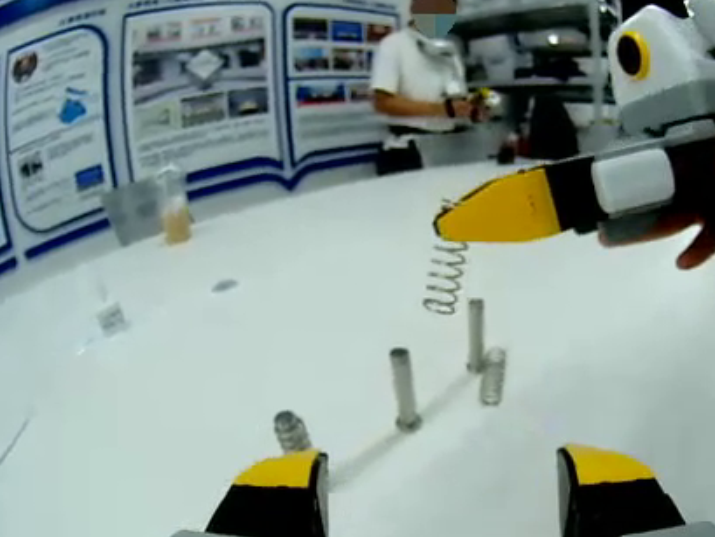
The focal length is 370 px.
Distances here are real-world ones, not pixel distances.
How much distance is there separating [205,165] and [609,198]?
2.232m

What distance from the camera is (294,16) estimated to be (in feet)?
6.549

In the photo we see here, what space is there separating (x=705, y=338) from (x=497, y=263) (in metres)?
0.278

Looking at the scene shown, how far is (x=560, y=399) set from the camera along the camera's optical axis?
0.707ft

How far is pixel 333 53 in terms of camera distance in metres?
2.238

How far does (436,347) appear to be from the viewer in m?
0.304

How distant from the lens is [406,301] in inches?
15.31

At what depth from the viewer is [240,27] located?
6.025ft

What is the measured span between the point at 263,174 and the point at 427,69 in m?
1.228

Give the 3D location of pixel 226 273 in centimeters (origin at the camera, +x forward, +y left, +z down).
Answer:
(55.5, 20.6, 0.7)

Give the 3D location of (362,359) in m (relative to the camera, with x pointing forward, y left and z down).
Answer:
(0.303, -0.003, 0.075)

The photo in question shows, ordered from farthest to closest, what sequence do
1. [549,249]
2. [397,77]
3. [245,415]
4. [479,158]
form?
[479,158], [397,77], [549,249], [245,415]

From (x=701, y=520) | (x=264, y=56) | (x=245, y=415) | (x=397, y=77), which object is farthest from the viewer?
(x=264, y=56)

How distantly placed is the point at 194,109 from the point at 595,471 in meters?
2.287

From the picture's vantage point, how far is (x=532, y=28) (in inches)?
87.61

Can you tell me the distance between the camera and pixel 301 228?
0.753 metres

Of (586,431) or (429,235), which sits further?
(429,235)

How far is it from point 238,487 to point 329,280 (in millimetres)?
394

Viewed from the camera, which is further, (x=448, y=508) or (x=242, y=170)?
(x=242, y=170)

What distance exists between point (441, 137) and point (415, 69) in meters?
0.332

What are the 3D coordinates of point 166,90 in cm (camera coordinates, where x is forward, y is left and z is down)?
(173.2, 113.1, -98.4)

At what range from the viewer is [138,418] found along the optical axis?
255mm

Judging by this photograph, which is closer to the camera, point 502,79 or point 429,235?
point 429,235
